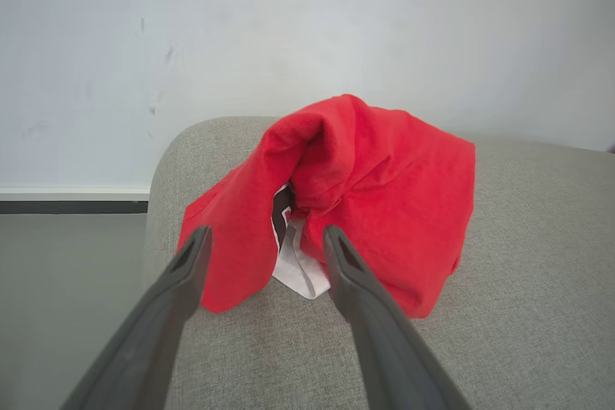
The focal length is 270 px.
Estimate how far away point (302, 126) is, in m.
0.123
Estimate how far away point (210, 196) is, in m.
0.223
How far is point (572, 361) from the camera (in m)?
0.177
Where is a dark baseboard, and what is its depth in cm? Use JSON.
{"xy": [101, 206], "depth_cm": 56.9}
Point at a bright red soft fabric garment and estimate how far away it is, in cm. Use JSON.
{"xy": [379, 169], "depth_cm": 15.2}
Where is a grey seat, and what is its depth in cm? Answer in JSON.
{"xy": [531, 329], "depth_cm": 18.9}
